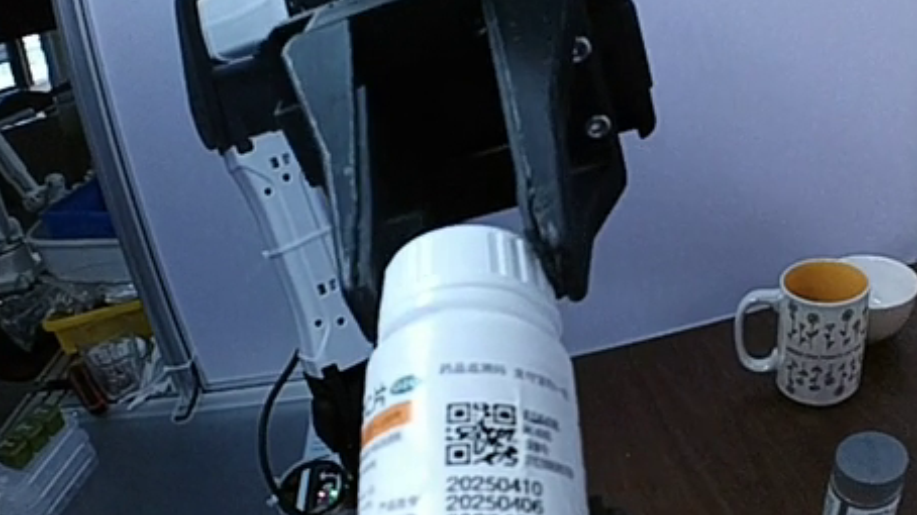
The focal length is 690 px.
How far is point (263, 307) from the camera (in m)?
0.761
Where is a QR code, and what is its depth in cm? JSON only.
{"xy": [479, 431], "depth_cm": 8.2}
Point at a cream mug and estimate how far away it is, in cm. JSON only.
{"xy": [825, 358], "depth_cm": 54.6}
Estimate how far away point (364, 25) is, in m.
0.164
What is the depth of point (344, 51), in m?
0.154
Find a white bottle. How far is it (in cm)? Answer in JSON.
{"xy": [475, 509], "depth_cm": 7.4}
